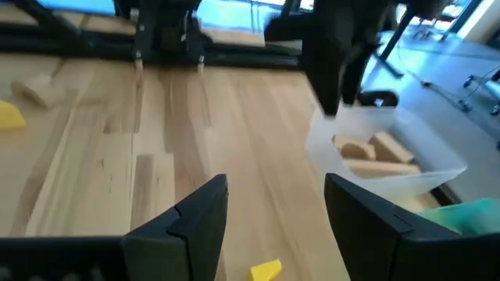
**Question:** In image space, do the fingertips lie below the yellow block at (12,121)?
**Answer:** yes

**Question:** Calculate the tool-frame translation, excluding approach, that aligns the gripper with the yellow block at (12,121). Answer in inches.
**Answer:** 11.7 to the left / 1.0 down

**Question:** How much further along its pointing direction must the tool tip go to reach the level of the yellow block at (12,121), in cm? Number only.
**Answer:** 19.0

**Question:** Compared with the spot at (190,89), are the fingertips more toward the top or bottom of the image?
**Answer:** bottom

